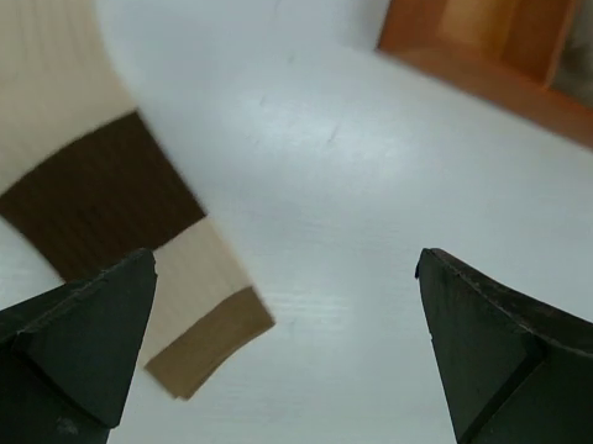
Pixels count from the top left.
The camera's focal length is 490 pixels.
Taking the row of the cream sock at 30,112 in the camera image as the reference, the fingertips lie below it.
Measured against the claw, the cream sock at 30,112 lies left.
